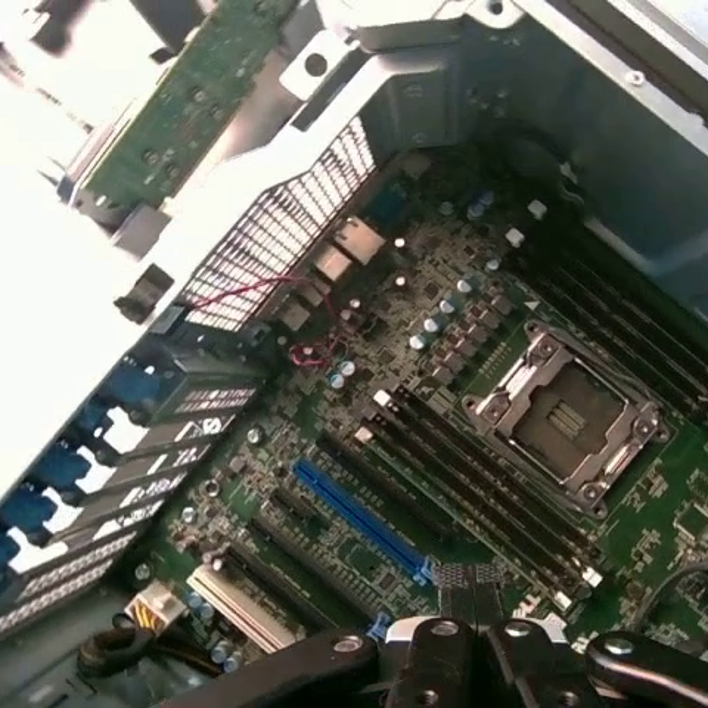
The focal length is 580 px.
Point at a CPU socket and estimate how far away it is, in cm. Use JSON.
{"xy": [565, 409], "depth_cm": 33.0}
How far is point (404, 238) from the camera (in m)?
0.34
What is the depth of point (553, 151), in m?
0.28
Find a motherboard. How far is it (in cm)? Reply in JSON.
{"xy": [493, 401], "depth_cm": 32.8}
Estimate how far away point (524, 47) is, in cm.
22.6
